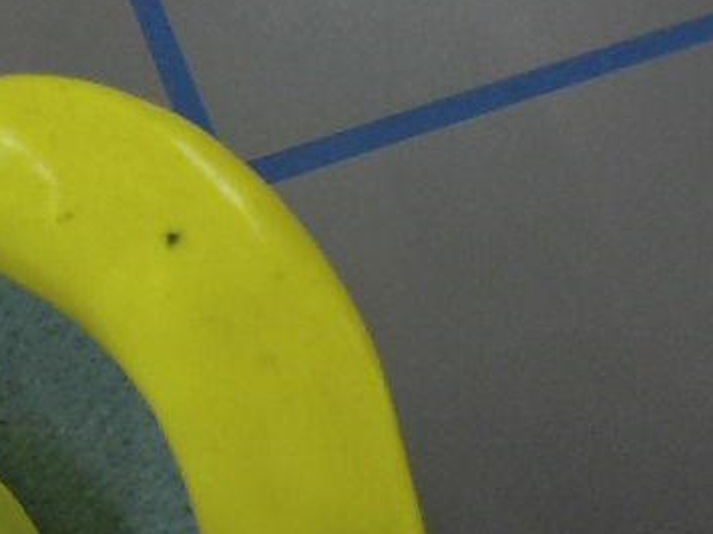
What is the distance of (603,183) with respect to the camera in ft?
1.00

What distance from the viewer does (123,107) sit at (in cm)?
16.8

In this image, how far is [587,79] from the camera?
0.32 m

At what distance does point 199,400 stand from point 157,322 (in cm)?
1.5

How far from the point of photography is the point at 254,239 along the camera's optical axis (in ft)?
0.50

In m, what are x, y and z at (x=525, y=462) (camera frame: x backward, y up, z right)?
(-0.274, -0.055, 0.047)

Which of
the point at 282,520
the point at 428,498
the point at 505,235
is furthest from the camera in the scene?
the point at 505,235

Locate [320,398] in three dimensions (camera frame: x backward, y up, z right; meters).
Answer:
(-0.146, -0.020, -0.006)

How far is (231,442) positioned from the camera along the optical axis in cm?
14.7

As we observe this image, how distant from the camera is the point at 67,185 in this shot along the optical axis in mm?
160

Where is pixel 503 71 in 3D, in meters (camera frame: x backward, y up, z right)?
(-0.316, 0.066, 0.049)

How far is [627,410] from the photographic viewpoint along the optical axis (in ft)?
0.92

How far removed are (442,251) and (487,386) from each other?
4.3 cm

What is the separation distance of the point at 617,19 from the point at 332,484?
0.23 meters

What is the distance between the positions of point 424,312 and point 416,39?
96 millimetres

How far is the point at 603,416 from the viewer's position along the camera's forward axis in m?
0.28

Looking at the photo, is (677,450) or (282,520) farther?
(677,450)

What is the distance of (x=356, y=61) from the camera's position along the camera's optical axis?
1.027ft

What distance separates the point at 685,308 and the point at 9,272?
204mm

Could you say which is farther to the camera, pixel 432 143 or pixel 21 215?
pixel 432 143

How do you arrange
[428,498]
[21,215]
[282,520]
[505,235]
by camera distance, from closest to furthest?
[282,520]
[21,215]
[428,498]
[505,235]

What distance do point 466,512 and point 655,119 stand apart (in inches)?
5.59
